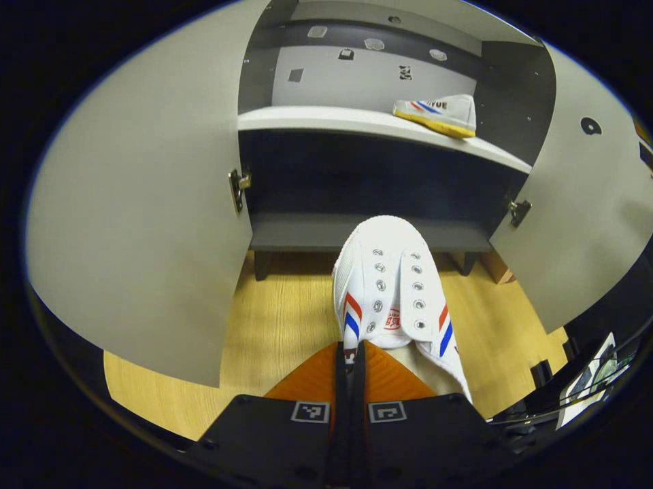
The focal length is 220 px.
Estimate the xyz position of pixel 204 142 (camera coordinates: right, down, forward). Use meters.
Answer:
(-0.096, -0.087, 0.131)

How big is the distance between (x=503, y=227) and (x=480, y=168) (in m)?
0.18

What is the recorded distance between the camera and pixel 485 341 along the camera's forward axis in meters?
0.31

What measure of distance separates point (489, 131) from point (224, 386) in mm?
747

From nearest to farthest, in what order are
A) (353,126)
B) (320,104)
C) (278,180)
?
(353,126), (320,104), (278,180)

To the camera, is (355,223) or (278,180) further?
(278,180)

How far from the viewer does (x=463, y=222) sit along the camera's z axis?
39.1 cm

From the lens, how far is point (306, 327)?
13.66 inches

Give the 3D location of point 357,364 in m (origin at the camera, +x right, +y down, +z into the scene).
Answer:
(0.015, 0.074, 0.101)

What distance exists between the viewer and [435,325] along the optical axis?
0.12 metres

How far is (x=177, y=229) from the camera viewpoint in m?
0.12

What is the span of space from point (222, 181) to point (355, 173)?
1.211 feet

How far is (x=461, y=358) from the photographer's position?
0.29 meters

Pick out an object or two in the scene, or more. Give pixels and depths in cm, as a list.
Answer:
- shoe cabinet (305,231): 34.7 cm
- white shelf (323,119): 16.5 cm
- white shoe (394,293): 14.3 cm
- wooden floor (274,320): 35.4 cm

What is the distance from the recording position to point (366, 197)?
1.407 feet

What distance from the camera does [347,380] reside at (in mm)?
87

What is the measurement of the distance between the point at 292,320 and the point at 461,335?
323mm

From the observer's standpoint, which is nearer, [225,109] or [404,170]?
[225,109]
